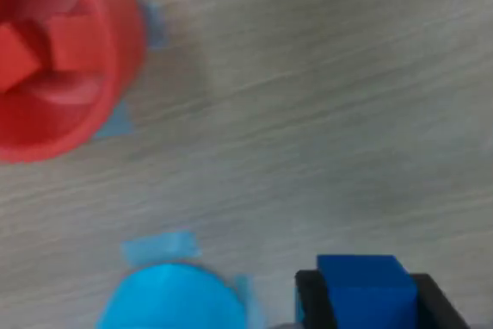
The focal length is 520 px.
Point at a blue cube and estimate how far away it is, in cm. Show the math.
Pixel: (373, 294)
Edges: (329, 291), (416, 291)
Span in pixels = 416 − 329 = 87 px
Real span ≈ 2.3 cm
Depth = focal length × real span ÷ span in pixels = 520 × 2.3 ÷ 87 = 13.7 cm
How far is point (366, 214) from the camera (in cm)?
29.8
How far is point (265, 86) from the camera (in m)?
0.280
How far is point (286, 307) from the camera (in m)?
0.319
